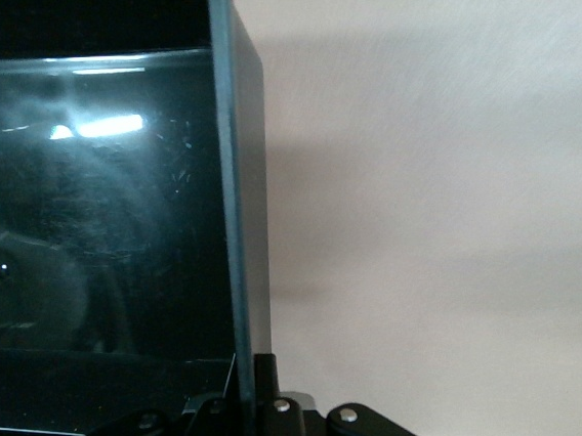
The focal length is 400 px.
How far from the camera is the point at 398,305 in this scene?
0.256 m

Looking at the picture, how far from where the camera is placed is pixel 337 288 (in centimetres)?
25.9

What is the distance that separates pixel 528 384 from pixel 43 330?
0.313 meters

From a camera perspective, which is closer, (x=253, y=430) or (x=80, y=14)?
(x=253, y=430)

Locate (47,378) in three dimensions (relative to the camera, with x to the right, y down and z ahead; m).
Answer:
(-0.148, 0.098, 0.233)

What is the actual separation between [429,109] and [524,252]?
0.102 m

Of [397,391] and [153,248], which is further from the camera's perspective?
[397,391]

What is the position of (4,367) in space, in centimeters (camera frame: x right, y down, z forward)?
(-18.0, 9.4, 23.9)

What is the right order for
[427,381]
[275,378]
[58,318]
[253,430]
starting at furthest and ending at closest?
[427,381], [58,318], [275,378], [253,430]

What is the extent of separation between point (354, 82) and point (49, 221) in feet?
0.626

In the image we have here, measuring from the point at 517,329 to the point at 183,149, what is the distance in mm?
228

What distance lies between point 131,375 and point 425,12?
0.263m

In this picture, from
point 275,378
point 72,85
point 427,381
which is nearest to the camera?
point 275,378

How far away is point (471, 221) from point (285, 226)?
111mm

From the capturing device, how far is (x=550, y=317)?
0.794 ft

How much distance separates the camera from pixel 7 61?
0.664 ft

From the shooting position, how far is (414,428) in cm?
27.5

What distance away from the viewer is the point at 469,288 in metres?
0.244

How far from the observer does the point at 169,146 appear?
0.681ft

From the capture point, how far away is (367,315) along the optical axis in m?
0.261

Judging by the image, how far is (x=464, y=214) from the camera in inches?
9.19

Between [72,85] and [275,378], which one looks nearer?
[275,378]

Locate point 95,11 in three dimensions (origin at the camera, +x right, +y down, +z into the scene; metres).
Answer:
(-0.070, -0.074, 0.142)
